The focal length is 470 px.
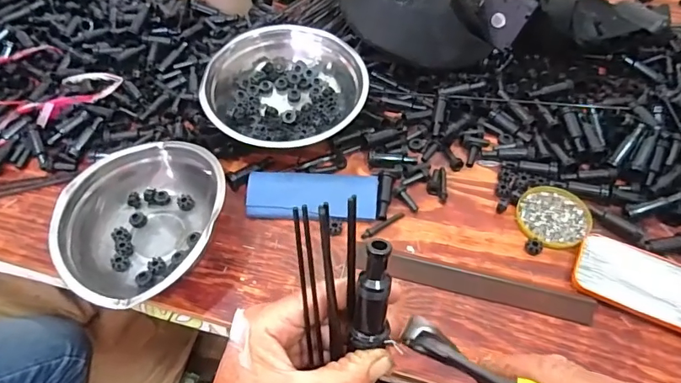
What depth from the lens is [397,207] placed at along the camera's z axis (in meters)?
0.599

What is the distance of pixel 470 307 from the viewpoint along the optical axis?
1.674 feet

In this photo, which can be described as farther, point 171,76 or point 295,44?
point 171,76

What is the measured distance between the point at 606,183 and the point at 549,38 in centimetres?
31.3

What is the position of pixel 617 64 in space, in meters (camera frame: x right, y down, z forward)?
(0.429, -0.197, 0.726)

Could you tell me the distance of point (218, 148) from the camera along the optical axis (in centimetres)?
63.6

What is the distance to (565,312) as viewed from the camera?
50.2cm

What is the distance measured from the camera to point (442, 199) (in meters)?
0.603

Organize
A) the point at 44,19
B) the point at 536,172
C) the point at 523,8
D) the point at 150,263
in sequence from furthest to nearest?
the point at 44,19, the point at 523,8, the point at 536,172, the point at 150,263

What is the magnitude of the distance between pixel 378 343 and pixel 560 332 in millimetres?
309

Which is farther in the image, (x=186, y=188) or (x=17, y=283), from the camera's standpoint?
(x=17, y=283)

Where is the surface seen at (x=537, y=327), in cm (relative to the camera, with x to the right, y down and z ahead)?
(20.7, 14.3, 49.7)

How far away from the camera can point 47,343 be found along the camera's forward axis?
0.789 meters

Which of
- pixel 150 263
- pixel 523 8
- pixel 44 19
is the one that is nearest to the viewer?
pixel 150 263

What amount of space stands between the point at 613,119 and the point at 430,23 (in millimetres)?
287

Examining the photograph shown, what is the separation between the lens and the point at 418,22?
680 mm

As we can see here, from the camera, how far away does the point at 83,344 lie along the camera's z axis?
822mm

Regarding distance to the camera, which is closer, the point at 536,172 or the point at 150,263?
the point at 150,263

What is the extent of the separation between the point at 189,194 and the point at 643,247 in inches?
21.86

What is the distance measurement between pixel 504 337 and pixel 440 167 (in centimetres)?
23.9

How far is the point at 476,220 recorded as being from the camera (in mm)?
585

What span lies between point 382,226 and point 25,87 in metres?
0.623

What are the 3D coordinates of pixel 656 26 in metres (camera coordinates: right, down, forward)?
(0.484, -0.253, 0.716)
